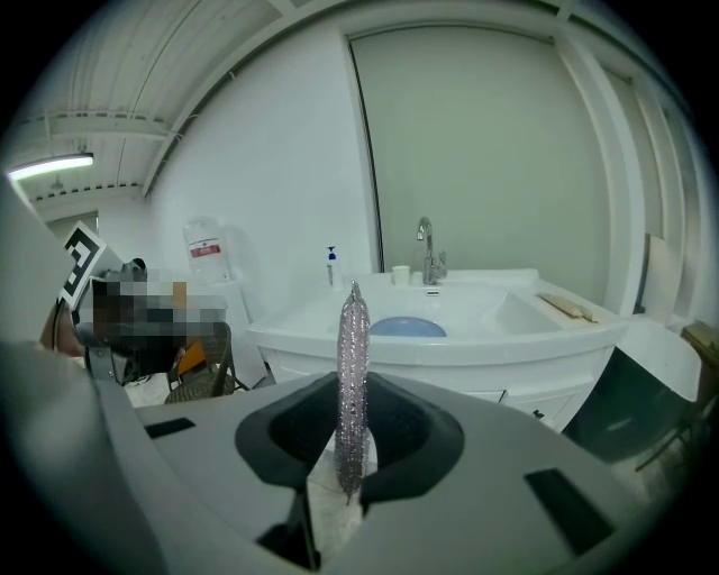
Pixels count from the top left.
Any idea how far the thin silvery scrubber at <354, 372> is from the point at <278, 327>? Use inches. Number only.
15.5
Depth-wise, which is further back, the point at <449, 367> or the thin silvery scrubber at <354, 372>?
point at <449, 367>
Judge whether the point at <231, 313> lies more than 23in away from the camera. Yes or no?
Yes
